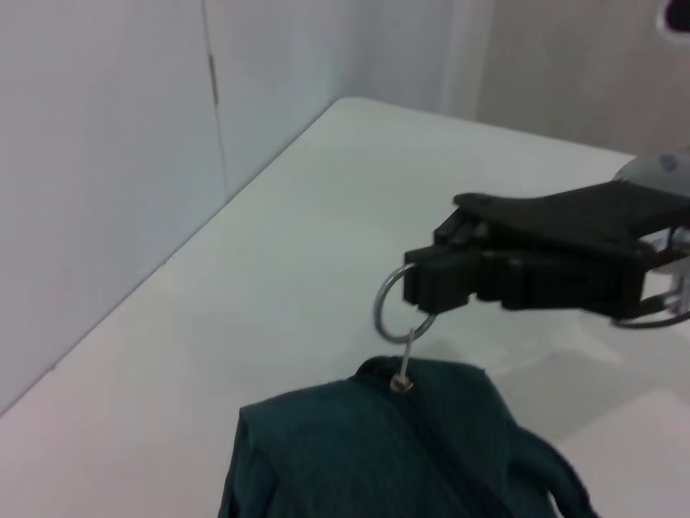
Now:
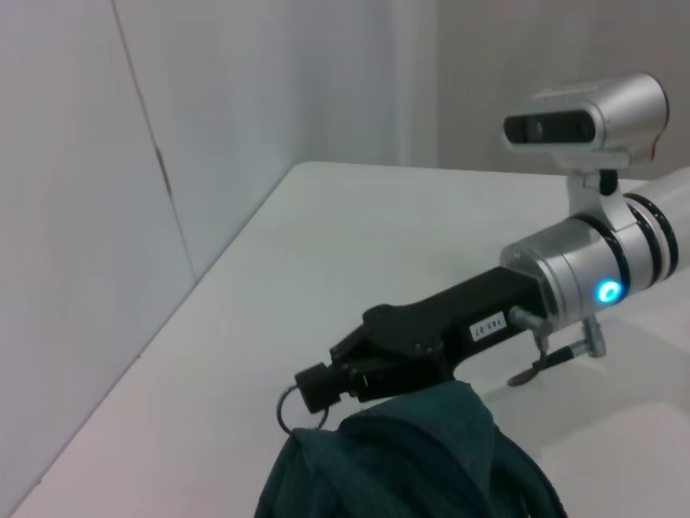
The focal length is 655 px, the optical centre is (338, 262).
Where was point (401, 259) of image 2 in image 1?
[437, 209]
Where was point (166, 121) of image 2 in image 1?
[223, 26]
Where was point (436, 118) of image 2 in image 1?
[482, 74]
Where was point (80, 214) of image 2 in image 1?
[127, 108]
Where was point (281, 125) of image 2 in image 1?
[333, 53]
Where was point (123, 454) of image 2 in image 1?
[139, 356]
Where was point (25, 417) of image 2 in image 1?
[49, 304]
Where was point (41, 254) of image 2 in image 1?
[85, 142]
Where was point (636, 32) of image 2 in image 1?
out of view
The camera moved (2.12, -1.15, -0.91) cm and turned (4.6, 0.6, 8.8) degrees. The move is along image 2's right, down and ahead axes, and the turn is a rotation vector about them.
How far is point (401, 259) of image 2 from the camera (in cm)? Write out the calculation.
Same point in image 1: (437, 209)
Lens distortion: small
Without the rotation = (437, 209) rotated by (-4.6, -0.6, -8.8) degrees = (424, 248)
Disparity in x = 424 - 401 = 23 px
Pixels from centre = 424 - 338 = 86 px
Depth = (focal length · move right - pixels from centre · move ahead) / disparity = (655 · 2.12 - 86 · (-0.91)) / 23 = (1388.6 - (-78.26)) / 23 = 1466.86 / 23 = 63.8 cm
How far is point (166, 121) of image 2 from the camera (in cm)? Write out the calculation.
Same point in image 1: (223, 26)
Lens distortion: small
Without the rotation = (223, 26) rotated by (-4.6, -0.6, -8.8) degrees = (189, 103)
Disparity in x = 189 - 166 = 23 px
Pixels from centre = 189 - 338 = -149 px
Depth = (focal length · move right - pixels from centre · move ahead) / disparity = (655 · 2.12 - (-149) · (-0.91)) / 23 = (1388.6 - 135.59) / 23 = 1253.01 / 23 = 54.5 cm
